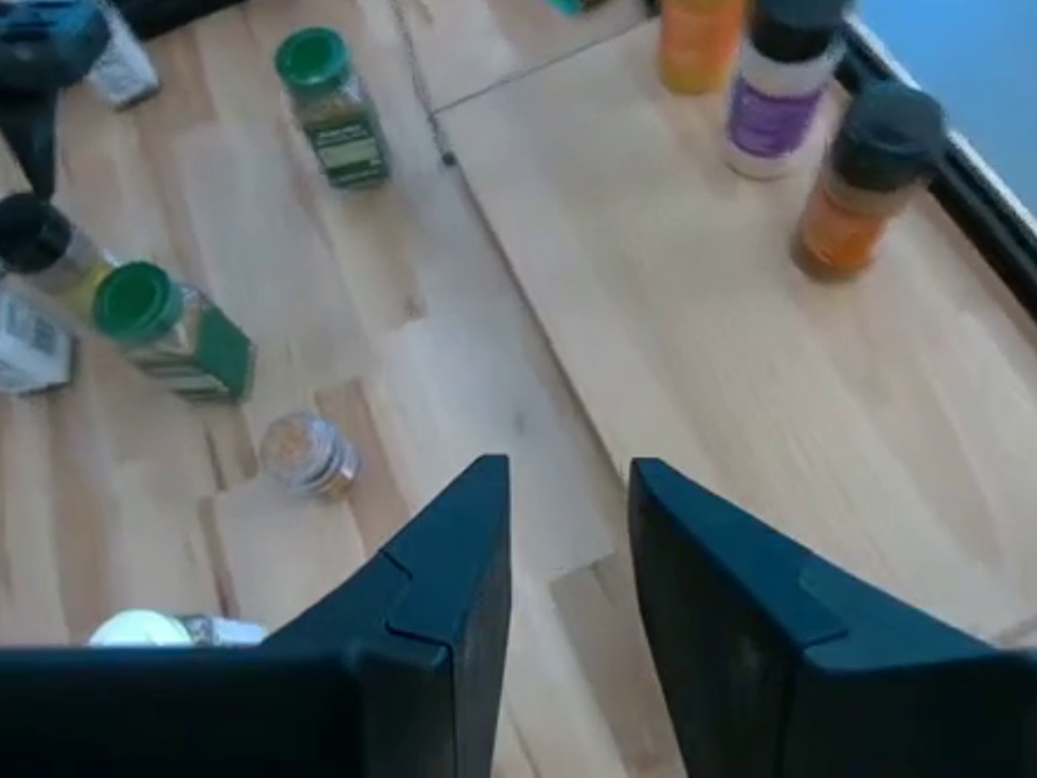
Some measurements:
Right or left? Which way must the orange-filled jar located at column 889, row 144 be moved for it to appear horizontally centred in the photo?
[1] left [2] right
1
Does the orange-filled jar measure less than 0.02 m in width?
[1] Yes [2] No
2
